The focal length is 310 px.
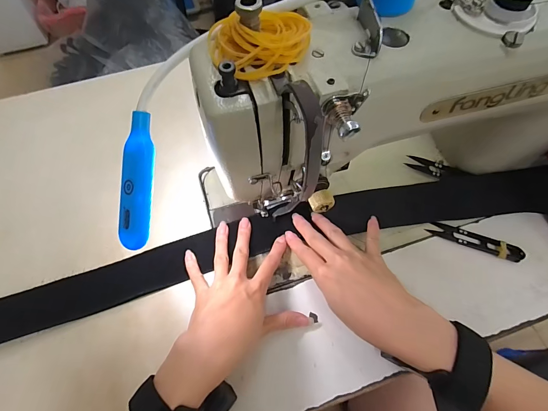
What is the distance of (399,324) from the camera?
26.1 cm

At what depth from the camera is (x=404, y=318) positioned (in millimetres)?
261

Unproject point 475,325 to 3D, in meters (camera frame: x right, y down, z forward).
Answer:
(0.205, 0.122, 0.331)

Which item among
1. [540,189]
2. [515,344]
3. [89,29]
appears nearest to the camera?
[540,189]

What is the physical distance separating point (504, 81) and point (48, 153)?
0.537m

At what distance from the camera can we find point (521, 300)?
35.2 centimetres

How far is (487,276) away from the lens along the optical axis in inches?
14.21

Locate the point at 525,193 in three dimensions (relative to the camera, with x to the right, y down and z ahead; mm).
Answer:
(281, -14, 360)

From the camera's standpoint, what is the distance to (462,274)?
0.360 metres

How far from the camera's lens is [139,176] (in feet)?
0.723

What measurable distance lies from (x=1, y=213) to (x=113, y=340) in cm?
24.0

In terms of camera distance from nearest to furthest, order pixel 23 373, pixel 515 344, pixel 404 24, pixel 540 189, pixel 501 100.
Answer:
1. pixel 404 24
2. pixel 501 100
3. pixel 23 373
4. pixel 540 189
5. pixel 515 344

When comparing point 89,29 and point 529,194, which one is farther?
point 89,29

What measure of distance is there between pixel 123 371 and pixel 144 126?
0.818 feet

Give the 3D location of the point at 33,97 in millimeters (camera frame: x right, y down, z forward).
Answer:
(-373, -168, 468)

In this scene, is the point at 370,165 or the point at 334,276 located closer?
the point at 334,276

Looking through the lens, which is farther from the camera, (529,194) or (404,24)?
(529,194)

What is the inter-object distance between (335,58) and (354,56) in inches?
0.46

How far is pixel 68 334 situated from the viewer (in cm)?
33.0

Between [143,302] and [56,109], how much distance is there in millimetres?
335

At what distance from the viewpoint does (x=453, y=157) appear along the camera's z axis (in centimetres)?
42.0

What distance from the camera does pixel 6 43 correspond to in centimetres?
153.7

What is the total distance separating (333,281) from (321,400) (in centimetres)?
12.0
